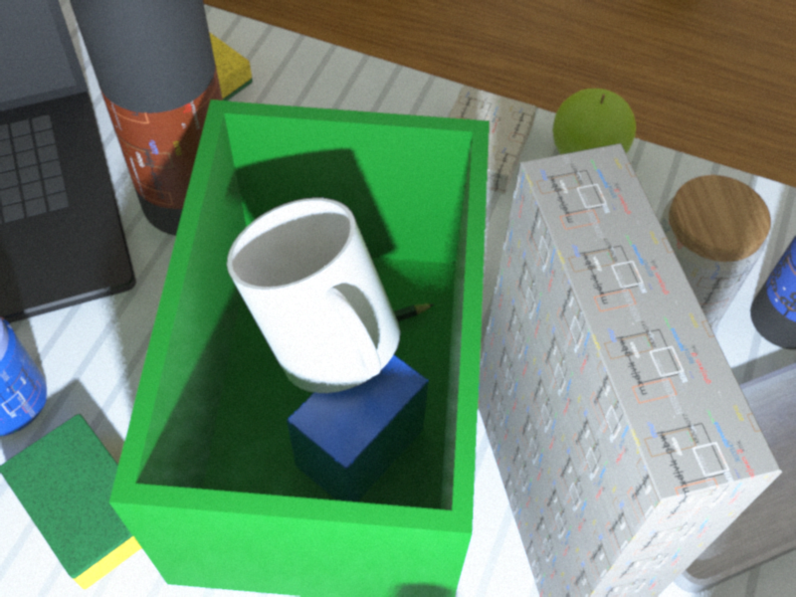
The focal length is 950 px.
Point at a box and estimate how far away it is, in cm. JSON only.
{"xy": [609, 388], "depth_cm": 44.0}
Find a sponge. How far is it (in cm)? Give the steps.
Pixel: (73, 499)
Endpoints: (39, 439), (122, 563)
Size in pixels = sqrt((122 - 39)^2 + (563 - 439)^2) = 149 px
Actual size ≈ 10.8 cm
Distance = focal length * actual size / size in pixels = 950 * 10.8 / 149 = 68.9 cm
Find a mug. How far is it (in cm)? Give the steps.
Pixel: (317, 298)
Endpoints: (273, 209), (360, 382)
Size in pixels = sqrt((360 - 273)^2 + (382 - 209)^2) = 194 px
Actual size ≈ 13.1 cm
Distance = focal length * actual size / size in pixels = 950 * 13.1 / 194 = 64.1 cm
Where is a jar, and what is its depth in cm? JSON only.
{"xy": [716, 238], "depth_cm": 67.2}
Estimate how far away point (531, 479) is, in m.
0.62
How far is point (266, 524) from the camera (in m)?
0.53
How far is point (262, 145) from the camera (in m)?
0.70
